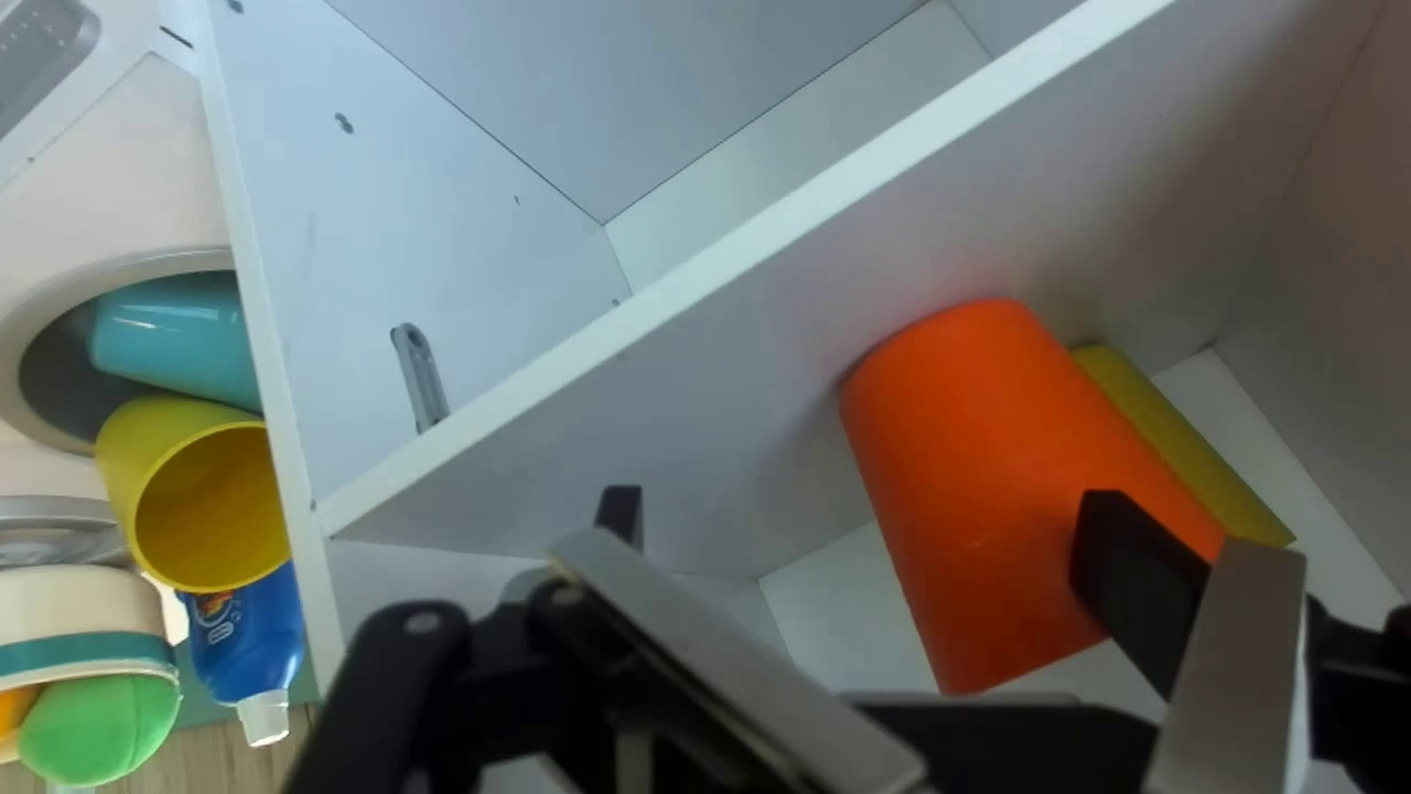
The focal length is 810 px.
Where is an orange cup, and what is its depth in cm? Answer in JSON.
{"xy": [987, 428], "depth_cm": 19.0}
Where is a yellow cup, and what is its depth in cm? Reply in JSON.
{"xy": [173, 444], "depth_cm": 32.0}
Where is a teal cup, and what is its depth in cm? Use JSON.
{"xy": [169, 340], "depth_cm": 33.8}
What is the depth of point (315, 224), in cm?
24.3
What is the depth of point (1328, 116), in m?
0.19
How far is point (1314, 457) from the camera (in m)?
0.32
